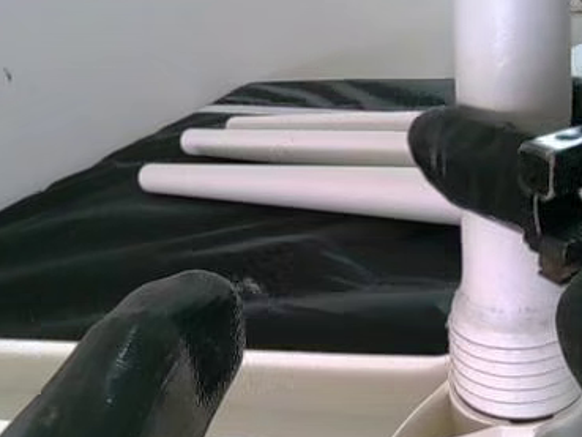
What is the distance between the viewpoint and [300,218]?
528 millimetres

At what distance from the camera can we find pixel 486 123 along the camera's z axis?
6.77 inches

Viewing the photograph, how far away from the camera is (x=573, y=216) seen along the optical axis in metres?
0.15

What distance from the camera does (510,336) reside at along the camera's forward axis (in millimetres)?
225

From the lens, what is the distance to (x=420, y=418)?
24.8cm

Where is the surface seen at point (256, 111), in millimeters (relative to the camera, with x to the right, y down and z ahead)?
(-39, -126, 774)

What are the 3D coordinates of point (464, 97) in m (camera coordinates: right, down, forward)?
(0.053, -0.037, 0.193)

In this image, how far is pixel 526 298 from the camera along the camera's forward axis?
0.22 metres

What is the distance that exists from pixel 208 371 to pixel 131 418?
2.2cm

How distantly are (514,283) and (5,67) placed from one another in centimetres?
56.3

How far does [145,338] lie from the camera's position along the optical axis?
0.241 feet

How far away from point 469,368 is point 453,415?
0.03m

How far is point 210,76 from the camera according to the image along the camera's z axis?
0.83 meters

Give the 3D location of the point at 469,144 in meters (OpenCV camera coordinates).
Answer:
(0.049, -0.020, 0.173)

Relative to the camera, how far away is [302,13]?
2.820 feet
